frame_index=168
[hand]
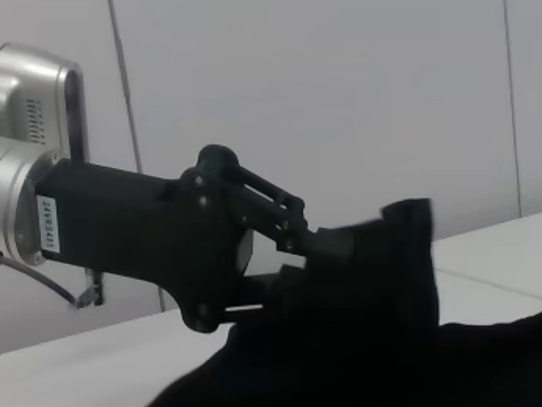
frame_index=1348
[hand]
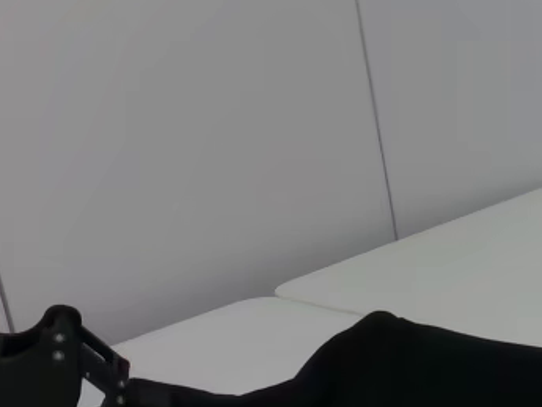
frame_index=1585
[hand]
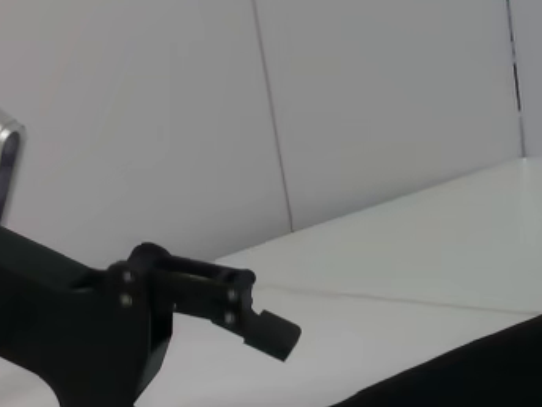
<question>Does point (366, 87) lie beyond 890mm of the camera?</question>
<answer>Yes.</answer>
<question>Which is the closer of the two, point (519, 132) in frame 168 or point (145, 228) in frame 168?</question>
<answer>The closer one is point (145, 228) in frame 168.</answer>
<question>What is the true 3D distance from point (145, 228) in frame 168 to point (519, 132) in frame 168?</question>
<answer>About 620mm.</answer>
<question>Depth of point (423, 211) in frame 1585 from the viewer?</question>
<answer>Approximately 1038mm.</answer>
